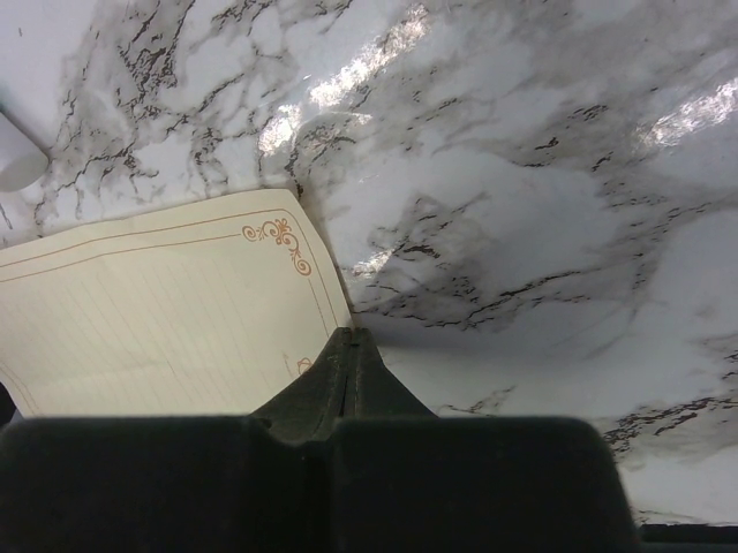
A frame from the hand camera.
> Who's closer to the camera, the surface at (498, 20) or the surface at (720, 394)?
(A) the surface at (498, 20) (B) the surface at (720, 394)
(A) the surface at (498, 20)
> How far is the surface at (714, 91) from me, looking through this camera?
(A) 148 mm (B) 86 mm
(B) 86 mm
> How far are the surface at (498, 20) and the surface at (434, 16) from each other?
14 mm
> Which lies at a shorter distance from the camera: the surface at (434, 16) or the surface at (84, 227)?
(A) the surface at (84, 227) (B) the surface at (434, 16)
(B) the surface at (434, 16)
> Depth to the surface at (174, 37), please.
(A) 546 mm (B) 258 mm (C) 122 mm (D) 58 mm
(C) 122 mm
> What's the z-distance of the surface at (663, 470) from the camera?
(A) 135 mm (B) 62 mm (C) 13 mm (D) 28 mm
(A) 135 mm
